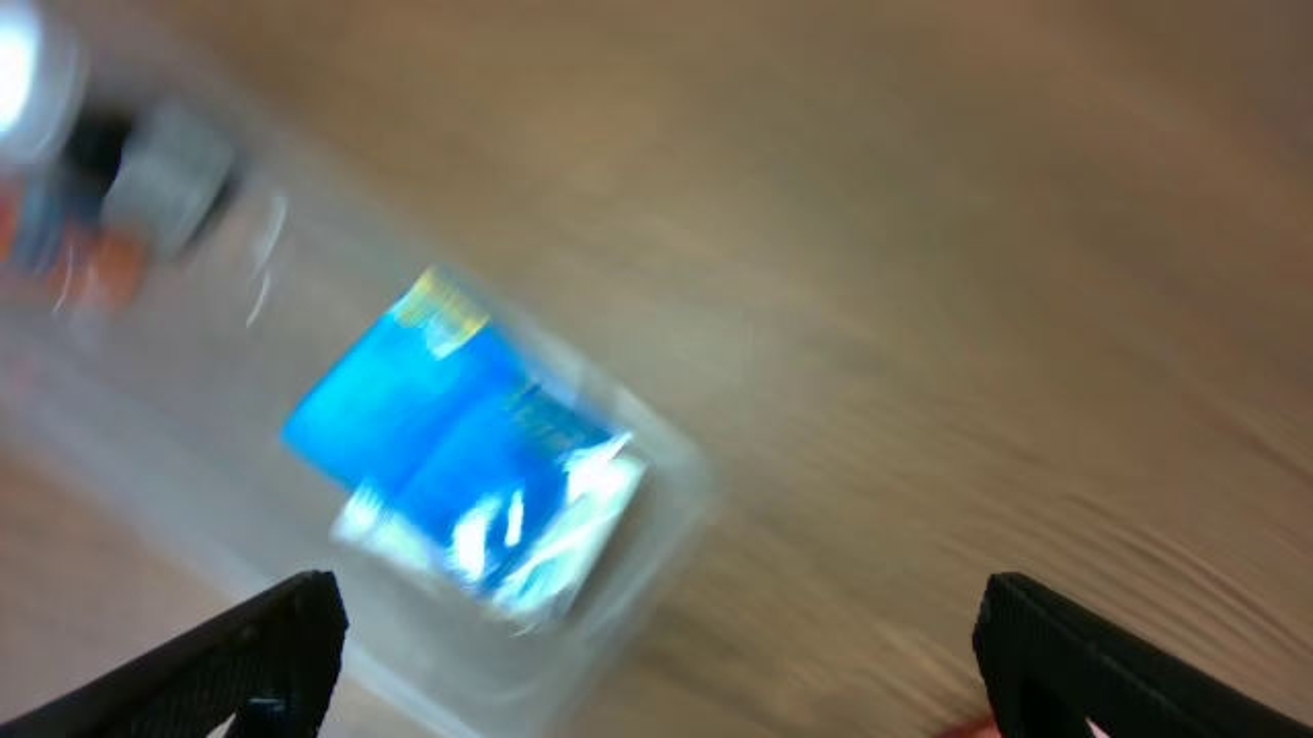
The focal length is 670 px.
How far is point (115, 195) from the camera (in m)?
0.289
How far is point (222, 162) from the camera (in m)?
0.350
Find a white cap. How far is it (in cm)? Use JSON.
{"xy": [44, 62], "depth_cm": 25.4}
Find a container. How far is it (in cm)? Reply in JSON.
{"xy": [152, 390], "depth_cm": 34.1}
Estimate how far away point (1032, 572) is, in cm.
37.3
